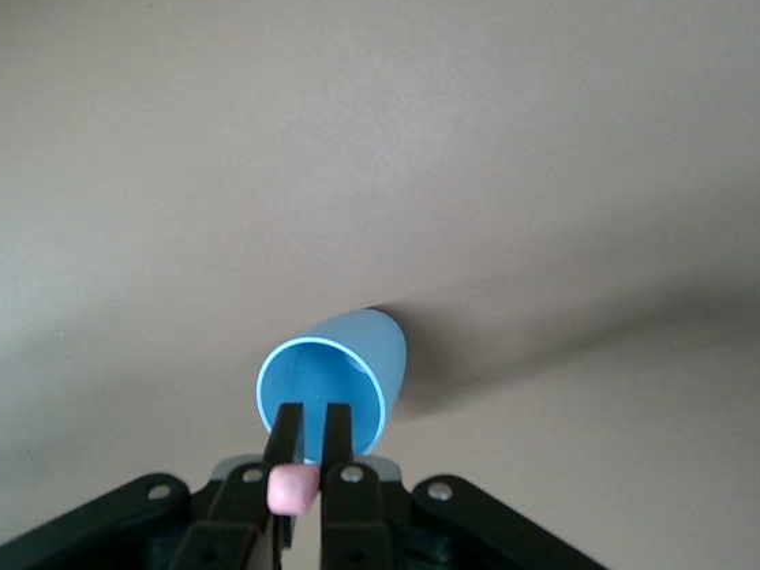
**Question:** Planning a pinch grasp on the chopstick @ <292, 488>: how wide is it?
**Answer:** 1.1 cm

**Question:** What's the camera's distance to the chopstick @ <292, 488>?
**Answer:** 11.4 cm

